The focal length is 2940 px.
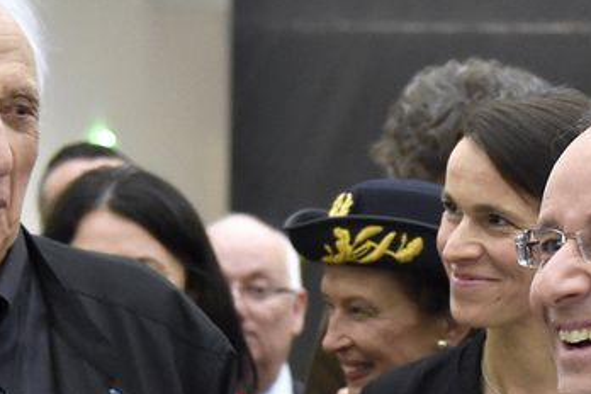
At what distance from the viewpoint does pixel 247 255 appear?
8.14 m

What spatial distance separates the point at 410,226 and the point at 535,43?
397cm

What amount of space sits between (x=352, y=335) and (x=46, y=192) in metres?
2.17

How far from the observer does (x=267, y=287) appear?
811 cm

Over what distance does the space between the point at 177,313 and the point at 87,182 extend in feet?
6.68

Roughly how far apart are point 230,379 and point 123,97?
50.8ft

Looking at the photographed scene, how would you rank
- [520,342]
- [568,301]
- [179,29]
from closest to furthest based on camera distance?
[568,301]
[520,342]
[179,29]

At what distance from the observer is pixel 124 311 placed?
4649mm

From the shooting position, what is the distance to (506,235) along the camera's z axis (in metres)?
4.90

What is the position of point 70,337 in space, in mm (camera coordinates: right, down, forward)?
(-350, 218, 4569)

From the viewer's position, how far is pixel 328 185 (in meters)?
10.0

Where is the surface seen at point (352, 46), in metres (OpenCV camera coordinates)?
(0.19, -0.50, 9.75)

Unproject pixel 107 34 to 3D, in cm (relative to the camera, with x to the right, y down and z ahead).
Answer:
(-127, -110, 1984)

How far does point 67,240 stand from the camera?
6.66 meters

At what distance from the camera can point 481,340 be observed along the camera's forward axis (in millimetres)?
5093

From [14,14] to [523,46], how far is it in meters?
5.05

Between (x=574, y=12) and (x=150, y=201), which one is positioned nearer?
(x=150, y=201)

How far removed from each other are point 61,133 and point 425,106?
11.9 metres

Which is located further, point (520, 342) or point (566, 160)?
point (520, 342)

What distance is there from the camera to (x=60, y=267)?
467 centimetres

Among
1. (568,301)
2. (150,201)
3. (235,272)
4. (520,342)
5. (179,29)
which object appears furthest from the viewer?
(179,29)

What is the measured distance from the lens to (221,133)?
23.0 m

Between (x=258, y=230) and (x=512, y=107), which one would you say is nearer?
(x=512, y=107)
